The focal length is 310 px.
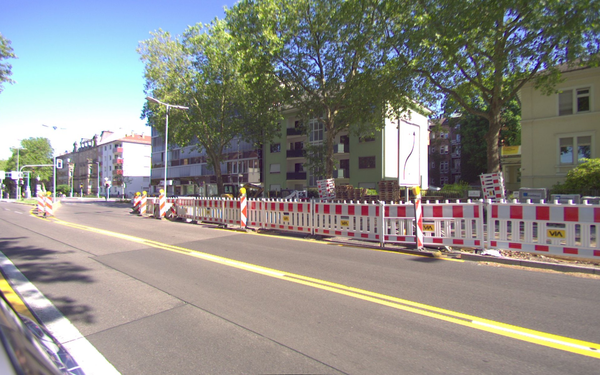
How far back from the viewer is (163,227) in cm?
1236

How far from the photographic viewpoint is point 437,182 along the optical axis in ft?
258

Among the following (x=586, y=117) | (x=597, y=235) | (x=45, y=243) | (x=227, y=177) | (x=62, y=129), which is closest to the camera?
(x=45, y=243)

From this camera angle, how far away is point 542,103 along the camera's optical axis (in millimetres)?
23784

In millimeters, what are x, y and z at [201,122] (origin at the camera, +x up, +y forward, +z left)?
(7275, 36696, 11098)

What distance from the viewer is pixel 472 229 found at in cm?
1672

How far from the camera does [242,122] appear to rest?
31638 mm

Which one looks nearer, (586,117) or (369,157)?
(586,117)

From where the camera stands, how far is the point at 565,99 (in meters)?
23.1

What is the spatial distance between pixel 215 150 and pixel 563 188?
34.4m

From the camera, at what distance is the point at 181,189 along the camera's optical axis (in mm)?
58310

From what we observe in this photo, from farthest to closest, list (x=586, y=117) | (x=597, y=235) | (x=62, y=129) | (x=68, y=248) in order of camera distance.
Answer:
(x=62, y=129)
(x=586, y=117)
(x=597, y=235)
(x=68, y=248)

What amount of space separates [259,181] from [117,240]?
34571 mm

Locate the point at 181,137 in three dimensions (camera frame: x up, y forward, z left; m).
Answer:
(5.92, 39.07, 14.31)

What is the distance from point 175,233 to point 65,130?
35.8 meters

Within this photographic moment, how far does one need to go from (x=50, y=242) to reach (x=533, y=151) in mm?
29809

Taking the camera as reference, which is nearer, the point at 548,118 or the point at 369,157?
the point at 548,118

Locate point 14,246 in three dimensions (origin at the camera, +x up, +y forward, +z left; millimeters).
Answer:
(-1588, 8500, 7645)

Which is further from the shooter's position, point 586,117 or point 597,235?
point 586,117

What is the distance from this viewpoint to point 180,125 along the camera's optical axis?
124ft

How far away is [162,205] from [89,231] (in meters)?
4.44

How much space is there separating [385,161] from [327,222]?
1314 centimetres

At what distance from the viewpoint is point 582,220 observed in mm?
5429
